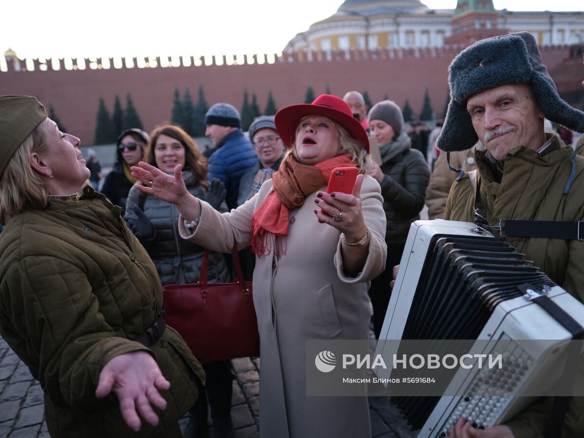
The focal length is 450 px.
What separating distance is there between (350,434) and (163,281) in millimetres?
1641

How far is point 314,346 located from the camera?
7.14ft

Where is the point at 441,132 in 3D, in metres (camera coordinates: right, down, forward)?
(0.68, -0.40, 2.02)

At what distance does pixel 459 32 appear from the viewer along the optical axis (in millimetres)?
42057

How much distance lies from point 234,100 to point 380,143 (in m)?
27.4

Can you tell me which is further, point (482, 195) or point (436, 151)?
point (436, 151)

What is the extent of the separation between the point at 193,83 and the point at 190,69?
0.98 meters

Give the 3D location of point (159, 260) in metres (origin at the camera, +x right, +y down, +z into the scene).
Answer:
(-0.94, 0.30, 3.19)

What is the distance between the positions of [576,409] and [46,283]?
1.74 meters

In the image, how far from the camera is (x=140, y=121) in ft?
94.0

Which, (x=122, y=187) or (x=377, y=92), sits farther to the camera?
(x=377, y=92)

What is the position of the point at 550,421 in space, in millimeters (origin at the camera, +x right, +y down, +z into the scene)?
(817, 640, 1379)

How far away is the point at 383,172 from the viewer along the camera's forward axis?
3931 mm

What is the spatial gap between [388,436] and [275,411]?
3.67ft

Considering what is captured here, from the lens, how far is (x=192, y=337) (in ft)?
7.95

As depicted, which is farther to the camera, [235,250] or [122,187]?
[122,187]

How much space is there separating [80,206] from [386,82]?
33797mm

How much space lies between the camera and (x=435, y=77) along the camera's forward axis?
1343 inches

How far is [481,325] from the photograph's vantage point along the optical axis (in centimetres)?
136

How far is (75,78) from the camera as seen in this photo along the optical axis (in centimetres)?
2874

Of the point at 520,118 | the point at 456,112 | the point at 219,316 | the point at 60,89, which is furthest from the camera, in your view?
the point at 60,89

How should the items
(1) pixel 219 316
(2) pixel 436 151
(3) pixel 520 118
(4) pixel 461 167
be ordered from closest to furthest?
1. (3) pixel 520 118
2. (1) pixel 219 316
3. (4) pixel 461 167
4. (2) pixel 436 151

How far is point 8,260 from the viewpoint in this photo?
59.5 inches
